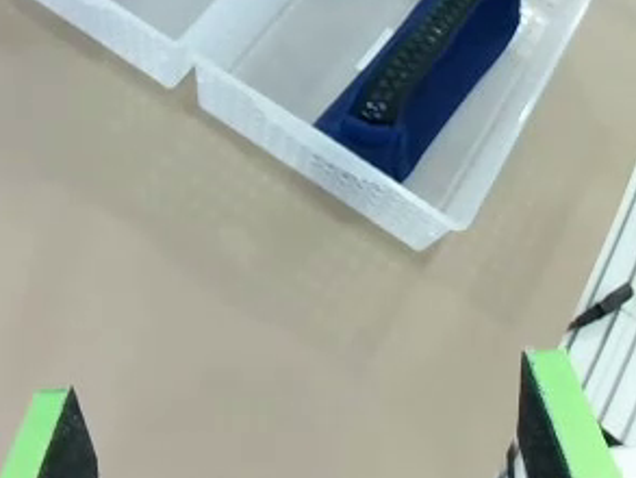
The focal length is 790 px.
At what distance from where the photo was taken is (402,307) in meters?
0.538

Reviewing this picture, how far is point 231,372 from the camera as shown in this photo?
49.9cm

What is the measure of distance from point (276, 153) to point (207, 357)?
151mm

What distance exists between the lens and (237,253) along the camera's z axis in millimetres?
527

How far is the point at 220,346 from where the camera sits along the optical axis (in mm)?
503

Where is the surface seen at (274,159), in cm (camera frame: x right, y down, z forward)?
(-3.0, -5.6, 55.7)

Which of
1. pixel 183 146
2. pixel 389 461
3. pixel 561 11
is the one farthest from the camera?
pixel 561 11

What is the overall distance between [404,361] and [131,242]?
0.654ft

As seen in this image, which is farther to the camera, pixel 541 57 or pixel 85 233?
pixel 541 57

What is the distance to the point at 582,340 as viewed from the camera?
0.700 m

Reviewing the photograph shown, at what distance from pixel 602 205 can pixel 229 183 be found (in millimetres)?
295

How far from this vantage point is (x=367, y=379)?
0.516m

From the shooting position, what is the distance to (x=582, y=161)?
61.3 cm

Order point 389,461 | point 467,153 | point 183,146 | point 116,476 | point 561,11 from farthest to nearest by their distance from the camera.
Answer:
point 561,11 → point 467,153 → point 183,146 → point 389,461 → point 116,476

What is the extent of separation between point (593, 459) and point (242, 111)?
0.441 meters

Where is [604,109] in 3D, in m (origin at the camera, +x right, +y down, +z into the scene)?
(0.246, -0.105, 0.637)

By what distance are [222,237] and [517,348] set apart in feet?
0.725

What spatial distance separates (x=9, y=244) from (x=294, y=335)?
0.650ft

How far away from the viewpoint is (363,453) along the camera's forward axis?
497 millimetres

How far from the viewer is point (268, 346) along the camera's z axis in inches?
20.07

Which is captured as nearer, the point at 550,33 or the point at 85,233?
the point at 85,233

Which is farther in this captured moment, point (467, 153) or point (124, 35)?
point (467, 153)

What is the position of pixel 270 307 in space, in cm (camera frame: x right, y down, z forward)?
(-3.1, 4.5, 51.9)
